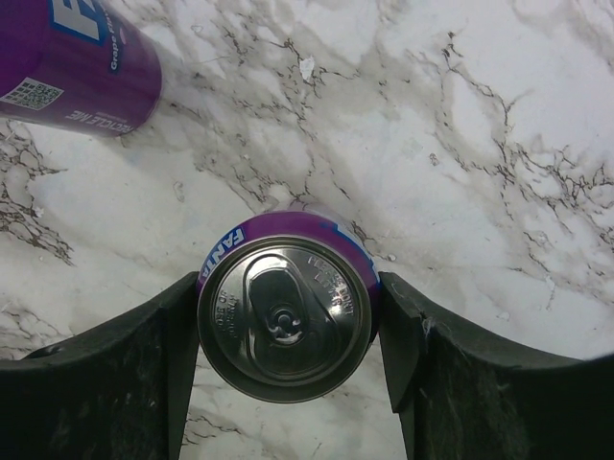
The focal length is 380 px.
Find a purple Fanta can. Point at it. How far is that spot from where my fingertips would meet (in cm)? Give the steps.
Where the fingertips would meet: at (291, 278), depth ~ 14.9 cm
Purple Fanta can: at (289, 282), depth ~ 11.6 cm
Forward = object depth - fingertip depth = 11.6 - 14.9 = -3.3 cm
Right of the fingertips ~ 0.1 cm
Down from the fingertips ~ -0.3 cm
Distance = sqrt(forward**2 + right**2 + down**2) = sqrt((-3.3)**2 + 0.1**2 + (-0.3)**2) = 3.3 cm
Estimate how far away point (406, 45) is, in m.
0.213
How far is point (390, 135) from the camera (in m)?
0.220
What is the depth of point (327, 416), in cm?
24.3
